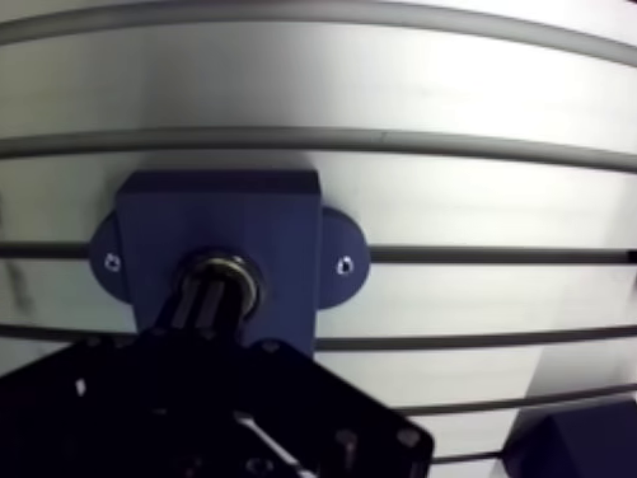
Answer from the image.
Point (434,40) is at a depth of 168mm.
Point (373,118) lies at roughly 181mm from the camera.
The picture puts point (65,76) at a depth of 165mm.
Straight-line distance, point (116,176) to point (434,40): 136mm.
